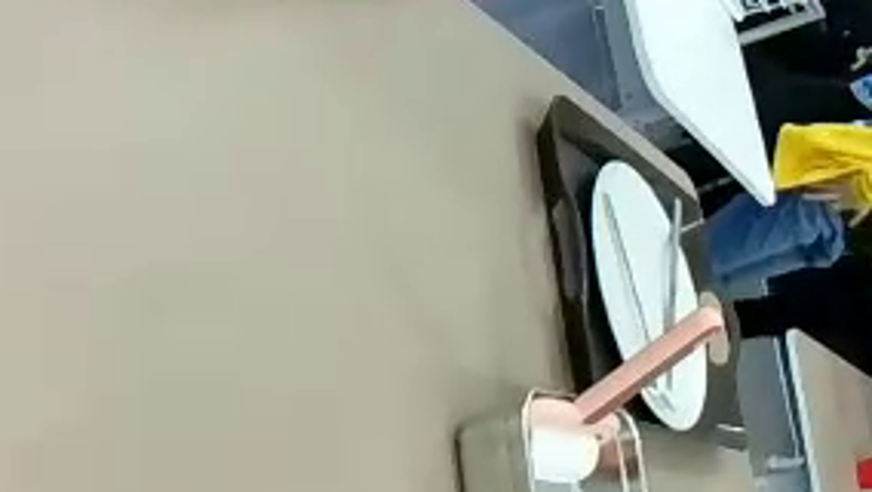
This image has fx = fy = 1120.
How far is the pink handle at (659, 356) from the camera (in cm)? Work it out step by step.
True span ≈ 12.1 cm
Endpoints: (577, 417), (720, 312)
Span in the image = √((720 − 577)² + (417 − 312)²) = 177 px
Distance from the camera = focal length × true span / span in the image = 1120 × 12.1 / 177 = 76.6 cm
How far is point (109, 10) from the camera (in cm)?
51.6
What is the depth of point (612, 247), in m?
0.963
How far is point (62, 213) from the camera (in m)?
0.458
